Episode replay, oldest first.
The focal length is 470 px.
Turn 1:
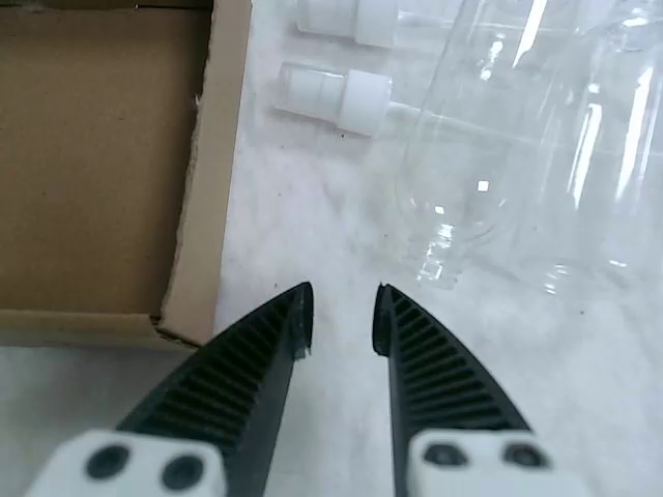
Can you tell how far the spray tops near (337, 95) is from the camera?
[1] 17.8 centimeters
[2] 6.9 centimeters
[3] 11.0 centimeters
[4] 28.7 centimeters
[1] 17.8 centimeters
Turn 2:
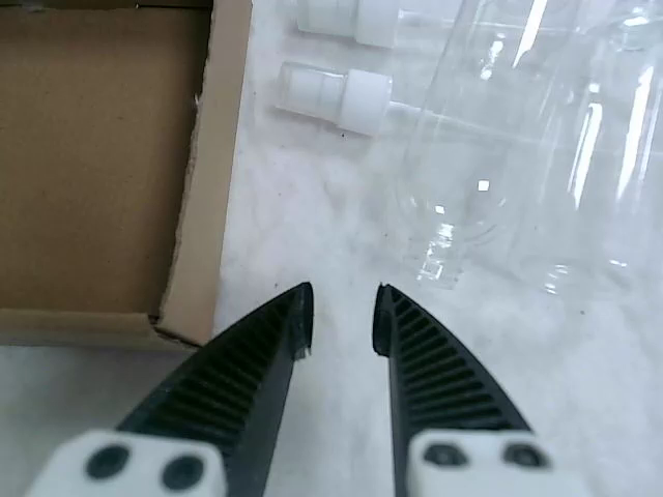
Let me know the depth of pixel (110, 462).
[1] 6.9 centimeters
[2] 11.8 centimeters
[1] 6.9 centimeters
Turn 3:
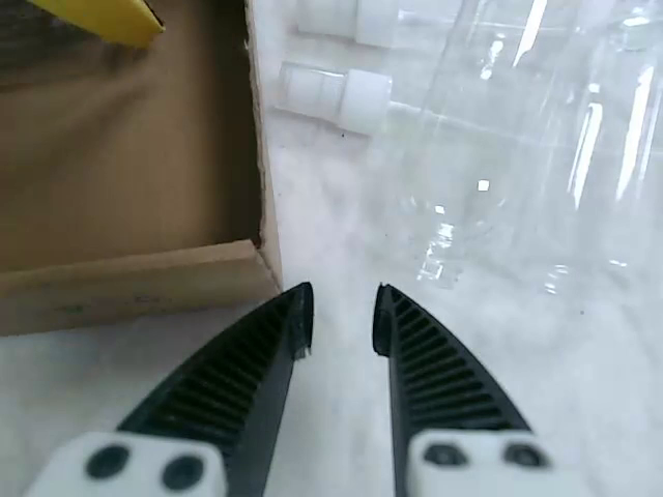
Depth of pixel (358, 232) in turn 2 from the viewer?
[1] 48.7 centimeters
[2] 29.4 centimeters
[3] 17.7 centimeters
[3] 17.7 centimeters
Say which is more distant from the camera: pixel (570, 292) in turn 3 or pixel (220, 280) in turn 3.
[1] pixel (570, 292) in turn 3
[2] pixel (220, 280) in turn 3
[1] pixel (570, 292) in turn 3
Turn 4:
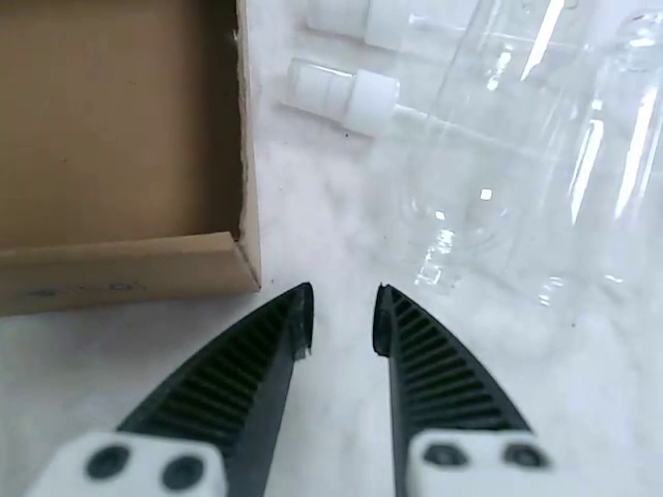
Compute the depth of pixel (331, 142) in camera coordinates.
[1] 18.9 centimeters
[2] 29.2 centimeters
[1] 18.9 centimeters
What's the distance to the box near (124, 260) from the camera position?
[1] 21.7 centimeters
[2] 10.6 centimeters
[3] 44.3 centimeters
[2] 10.6 centimeters
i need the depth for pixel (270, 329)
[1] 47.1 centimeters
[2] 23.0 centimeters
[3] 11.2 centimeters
[3] 11.2 centimeters
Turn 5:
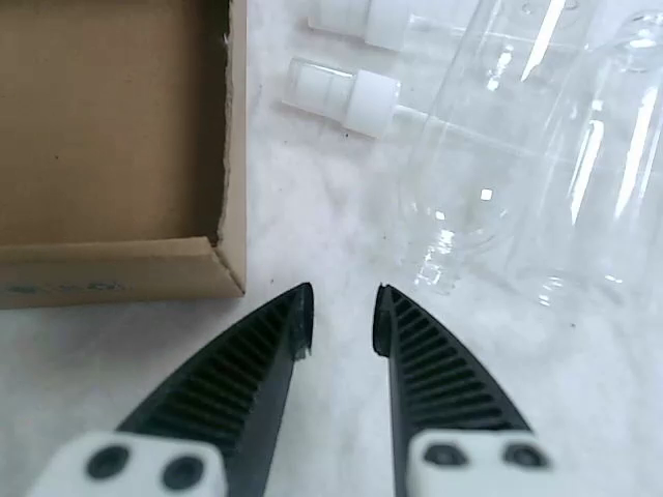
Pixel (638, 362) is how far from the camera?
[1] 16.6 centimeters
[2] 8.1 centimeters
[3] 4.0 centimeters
[1] 16.6 centimeters
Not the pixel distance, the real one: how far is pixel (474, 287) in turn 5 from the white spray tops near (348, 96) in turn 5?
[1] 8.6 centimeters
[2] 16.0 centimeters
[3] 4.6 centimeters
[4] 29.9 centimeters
[1] 8.6 centimeters
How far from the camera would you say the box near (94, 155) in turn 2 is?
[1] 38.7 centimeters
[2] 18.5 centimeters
[2] 18.5 centimeters
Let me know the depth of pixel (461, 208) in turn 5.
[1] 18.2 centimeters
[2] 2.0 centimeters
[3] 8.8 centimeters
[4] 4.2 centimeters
[1] 18.2 centimeters
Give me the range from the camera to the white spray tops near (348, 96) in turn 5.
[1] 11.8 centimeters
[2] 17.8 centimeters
[2] 17.8 centimeters
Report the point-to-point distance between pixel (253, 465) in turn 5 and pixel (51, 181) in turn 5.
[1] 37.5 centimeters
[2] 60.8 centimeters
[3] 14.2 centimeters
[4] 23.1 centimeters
[3] 14.2 centimeters
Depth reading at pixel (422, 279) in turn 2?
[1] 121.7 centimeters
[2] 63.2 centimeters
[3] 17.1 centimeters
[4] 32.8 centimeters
[3] 17.1 centimeters
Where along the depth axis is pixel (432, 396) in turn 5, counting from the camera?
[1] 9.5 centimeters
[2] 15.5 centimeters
[1] 9.5 centimeters
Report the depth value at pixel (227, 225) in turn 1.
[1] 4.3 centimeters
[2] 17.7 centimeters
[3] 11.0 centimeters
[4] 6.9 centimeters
[2] 17.7 centimeters
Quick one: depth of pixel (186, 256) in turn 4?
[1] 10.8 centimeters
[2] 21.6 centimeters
[1] 10.8 centimeters
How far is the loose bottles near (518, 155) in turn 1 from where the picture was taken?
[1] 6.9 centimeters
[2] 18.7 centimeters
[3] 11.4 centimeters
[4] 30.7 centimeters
[2] 18.7 centimeters
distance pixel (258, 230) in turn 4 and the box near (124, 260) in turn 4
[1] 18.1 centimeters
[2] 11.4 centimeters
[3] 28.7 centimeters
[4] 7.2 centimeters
[4] 7.2 centimeters
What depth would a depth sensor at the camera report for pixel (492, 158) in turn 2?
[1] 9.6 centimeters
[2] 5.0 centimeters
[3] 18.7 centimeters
[3] 18.7 centimeters
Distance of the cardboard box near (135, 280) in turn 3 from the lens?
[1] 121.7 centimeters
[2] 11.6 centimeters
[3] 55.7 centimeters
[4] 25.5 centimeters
[2] 11.6 centimeters
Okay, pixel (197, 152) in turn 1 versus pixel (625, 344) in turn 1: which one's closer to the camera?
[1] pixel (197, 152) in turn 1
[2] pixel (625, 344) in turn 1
[1] pixel (197, 152) in turn 1
